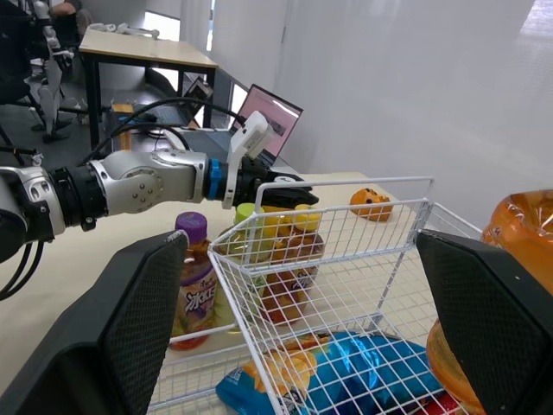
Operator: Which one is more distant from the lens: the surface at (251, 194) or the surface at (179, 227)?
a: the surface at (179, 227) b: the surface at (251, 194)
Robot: b
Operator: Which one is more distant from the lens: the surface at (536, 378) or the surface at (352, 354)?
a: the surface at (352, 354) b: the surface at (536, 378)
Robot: a
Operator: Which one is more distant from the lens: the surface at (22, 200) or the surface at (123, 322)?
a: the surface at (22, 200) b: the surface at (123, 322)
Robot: a
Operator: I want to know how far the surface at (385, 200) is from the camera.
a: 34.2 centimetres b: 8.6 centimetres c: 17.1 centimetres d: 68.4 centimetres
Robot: d
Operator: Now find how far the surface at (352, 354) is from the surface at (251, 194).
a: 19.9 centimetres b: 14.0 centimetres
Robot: a
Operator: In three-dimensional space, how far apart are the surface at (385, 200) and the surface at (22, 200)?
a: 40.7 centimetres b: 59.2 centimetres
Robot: b
